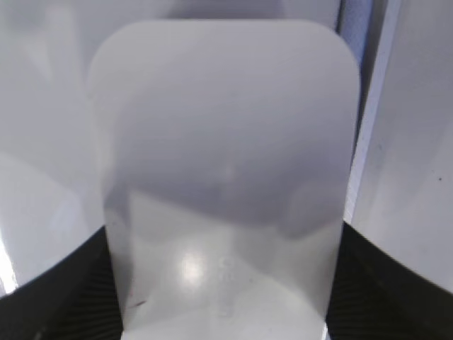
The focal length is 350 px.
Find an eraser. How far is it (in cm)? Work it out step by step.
Pixel: (226, 156)
Opposite edges: (105, 179), (347, 179)
Apparent span = 347 - 105 = 242 px
Physical span ≈ 6.2 cm
Depth = focal length × physical span / apparent span = 350 × 6.2 / 242 = 9.0 cm
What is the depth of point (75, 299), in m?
0.073
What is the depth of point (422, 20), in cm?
12.4
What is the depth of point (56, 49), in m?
0.116
